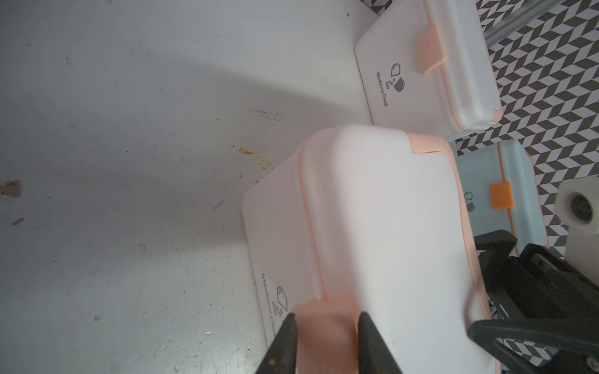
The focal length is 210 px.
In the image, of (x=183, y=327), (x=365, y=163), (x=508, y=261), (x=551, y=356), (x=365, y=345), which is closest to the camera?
(x=365, y=345)

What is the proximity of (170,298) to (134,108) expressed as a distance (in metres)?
0.158

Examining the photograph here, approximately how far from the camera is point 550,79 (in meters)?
0.519

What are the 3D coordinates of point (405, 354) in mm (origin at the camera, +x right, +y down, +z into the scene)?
(50, 81, 116)

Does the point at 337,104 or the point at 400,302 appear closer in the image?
the point at 400,302

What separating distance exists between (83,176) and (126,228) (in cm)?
4.6

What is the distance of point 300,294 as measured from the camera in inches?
5.36

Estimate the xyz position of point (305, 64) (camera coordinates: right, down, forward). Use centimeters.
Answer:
(-1.4, -19.5, 32.5)

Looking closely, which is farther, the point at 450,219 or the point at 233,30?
the point at 233,30

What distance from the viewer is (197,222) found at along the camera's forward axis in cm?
19.8

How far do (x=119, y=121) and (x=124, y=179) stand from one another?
0.156 feet

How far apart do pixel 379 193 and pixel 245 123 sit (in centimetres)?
18.9

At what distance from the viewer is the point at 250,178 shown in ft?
0.779

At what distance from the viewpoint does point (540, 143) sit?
1.761 feet

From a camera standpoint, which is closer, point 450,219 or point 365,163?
point 365,163

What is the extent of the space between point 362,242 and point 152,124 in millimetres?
208

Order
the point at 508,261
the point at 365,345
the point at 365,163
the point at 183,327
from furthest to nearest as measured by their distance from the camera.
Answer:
the point at 508,261 > the point at 183,327 > the point at 365,163 > the point at 365,345

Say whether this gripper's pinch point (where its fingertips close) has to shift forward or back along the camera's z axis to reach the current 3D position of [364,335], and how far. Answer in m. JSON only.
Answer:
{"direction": "back", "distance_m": 0.018}

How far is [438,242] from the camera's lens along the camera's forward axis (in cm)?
15.0

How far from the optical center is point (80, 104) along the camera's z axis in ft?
0.538

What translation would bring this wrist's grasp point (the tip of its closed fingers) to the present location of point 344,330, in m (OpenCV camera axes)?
(0.012, 0.001, -0.008)

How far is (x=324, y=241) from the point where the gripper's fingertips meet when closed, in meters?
0.035

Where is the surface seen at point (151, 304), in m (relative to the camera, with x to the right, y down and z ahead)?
(-0.132, 0.081, 0.169)

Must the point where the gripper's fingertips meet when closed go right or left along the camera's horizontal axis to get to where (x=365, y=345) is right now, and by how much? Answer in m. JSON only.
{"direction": "right", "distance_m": 0.018}

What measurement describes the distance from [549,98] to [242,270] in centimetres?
78.9

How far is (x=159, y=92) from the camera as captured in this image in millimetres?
198

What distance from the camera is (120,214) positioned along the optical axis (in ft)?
0.547
